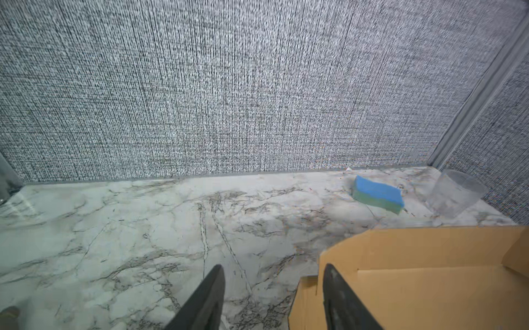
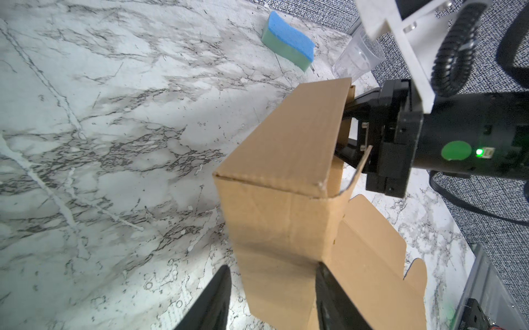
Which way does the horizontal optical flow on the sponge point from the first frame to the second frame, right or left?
Left
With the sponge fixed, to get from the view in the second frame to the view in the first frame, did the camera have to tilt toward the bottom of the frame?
No
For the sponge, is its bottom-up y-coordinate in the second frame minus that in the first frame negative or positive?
Positive
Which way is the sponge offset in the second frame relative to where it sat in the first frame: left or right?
Left
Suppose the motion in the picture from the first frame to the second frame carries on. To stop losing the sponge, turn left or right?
Left
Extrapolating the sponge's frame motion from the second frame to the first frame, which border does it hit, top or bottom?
Bottom
